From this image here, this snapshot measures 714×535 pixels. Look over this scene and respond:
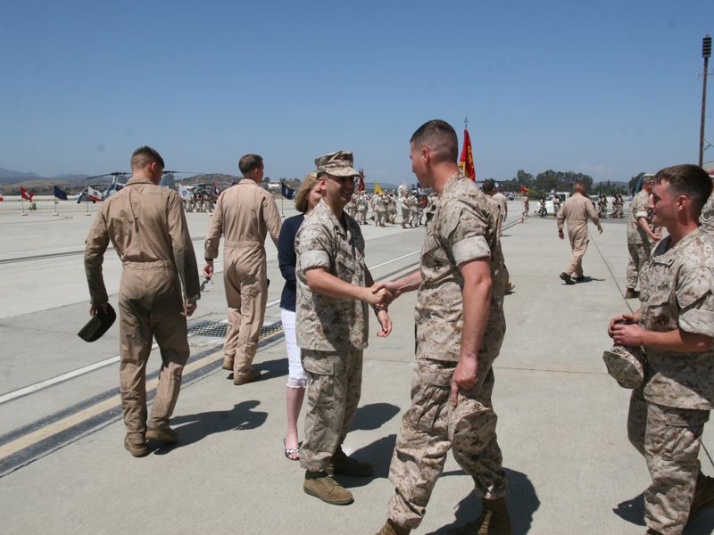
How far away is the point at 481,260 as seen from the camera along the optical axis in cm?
242

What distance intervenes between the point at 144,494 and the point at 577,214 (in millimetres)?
9082

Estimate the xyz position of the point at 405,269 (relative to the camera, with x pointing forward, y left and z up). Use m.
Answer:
(12.23, -1.02, -0.05)

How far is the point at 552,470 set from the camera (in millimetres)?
3564

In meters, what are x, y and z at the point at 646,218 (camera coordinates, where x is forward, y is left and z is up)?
(8.62, -4.32, 0.73)

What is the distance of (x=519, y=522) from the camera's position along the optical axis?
3.03 meters

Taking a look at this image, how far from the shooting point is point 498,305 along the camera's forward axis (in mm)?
2685

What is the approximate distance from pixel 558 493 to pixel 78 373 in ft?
14.2

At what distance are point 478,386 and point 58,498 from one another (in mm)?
2478

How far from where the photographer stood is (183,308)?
408 cm

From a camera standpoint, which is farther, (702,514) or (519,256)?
(519,256)

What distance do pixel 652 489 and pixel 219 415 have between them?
3.08m

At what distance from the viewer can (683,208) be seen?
8.67 feet

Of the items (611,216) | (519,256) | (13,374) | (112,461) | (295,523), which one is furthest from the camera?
(611,216)

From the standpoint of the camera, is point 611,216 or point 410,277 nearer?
point 410,277

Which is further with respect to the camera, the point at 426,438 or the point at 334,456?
the point at 334,456

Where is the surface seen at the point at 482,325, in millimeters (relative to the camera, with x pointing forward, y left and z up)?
(2415, -520, -239)

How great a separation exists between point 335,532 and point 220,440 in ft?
4.66

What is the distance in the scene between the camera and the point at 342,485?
11.5 ft

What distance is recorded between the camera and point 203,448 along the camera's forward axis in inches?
158

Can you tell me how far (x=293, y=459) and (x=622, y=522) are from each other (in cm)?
196

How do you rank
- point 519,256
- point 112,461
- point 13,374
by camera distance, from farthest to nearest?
point 519,256
point 13,374
point 112,461

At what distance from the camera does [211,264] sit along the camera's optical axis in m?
5.74
